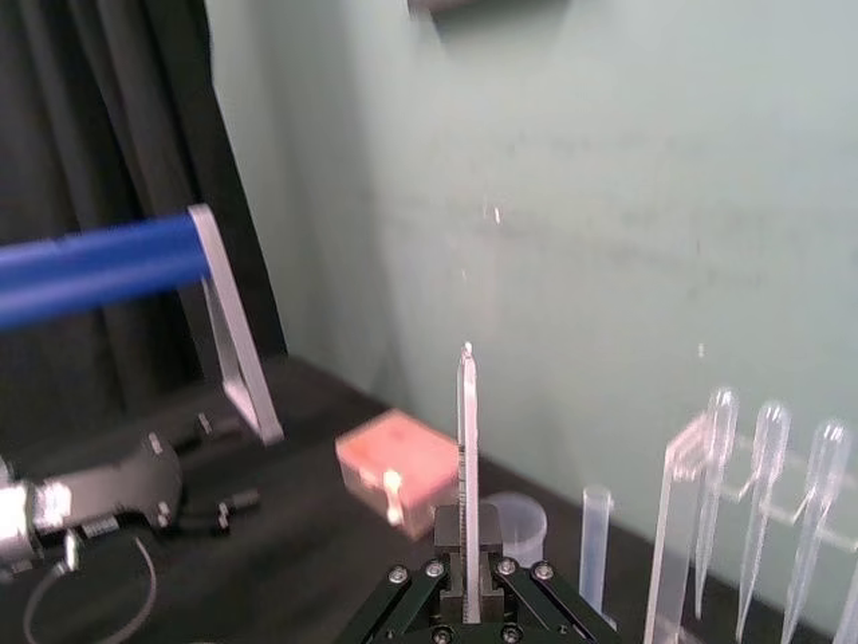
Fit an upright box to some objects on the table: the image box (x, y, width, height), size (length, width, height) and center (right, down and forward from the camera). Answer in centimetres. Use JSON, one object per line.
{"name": "clear plastic tube", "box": [579, 486, 34, 127], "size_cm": [1.8, 1.6, 13.2], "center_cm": [11.2, 17.1, 35.5]}

